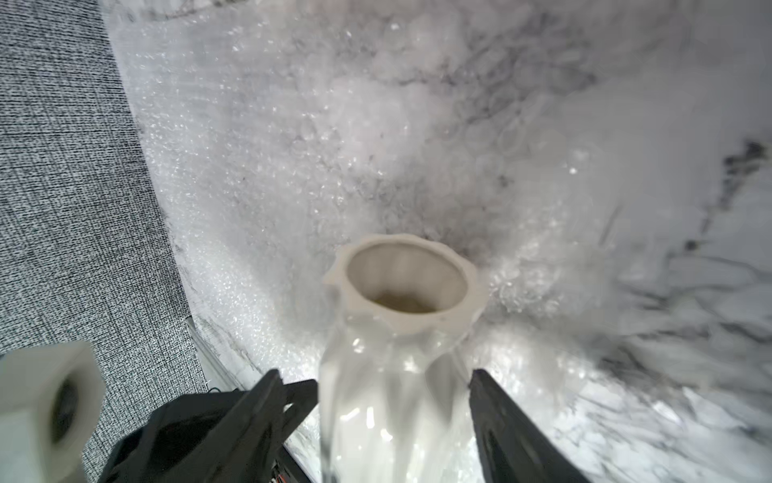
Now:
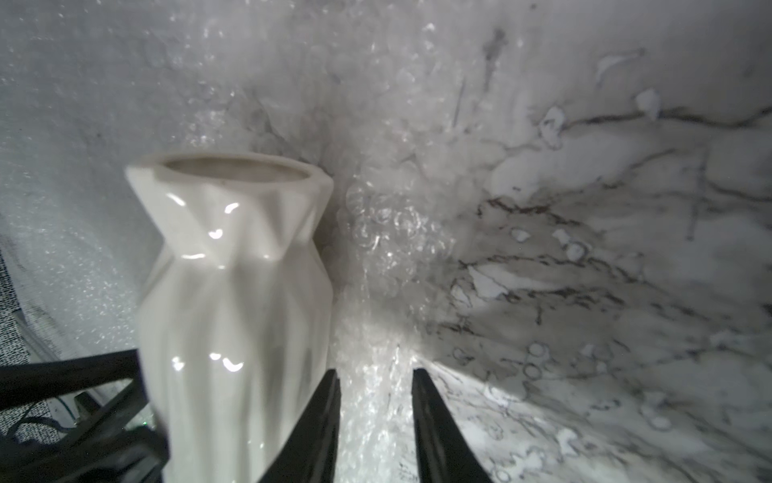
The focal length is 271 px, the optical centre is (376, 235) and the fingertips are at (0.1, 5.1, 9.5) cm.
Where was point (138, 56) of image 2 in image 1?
[293, 131]
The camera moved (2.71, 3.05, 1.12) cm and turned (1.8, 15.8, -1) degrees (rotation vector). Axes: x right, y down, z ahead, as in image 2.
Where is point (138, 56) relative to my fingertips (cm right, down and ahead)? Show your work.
Same point in image 1: (293, 131)
Lens distortion: small
Without the rotation = (293, 131) rotated by (-1.8, -15.8, 1) degrees = (205, 125)
Shift in y = 125 - 56 = 69 px
Pixels from centre = 125 - 235 = -110 px
Depth = (focal length · move down - pixels from centre · move ahead) / shift = (271 · 3.05 - (-110) · 1.12) / 69 = (826.55 - (-123.2)) / 69 = 949.75 / 69 = 13.8 cm
Right of the camera ≈ -12.2 cm
Down from the camera ≈ -8.5 cm
Offset = (right, down, depth) - fingertips = (-12.2, -8.5, 13.8) - (0.1, 5.1, 9.5) = (-12.3, -13.6, 4.3) cm
Between the fingers? no
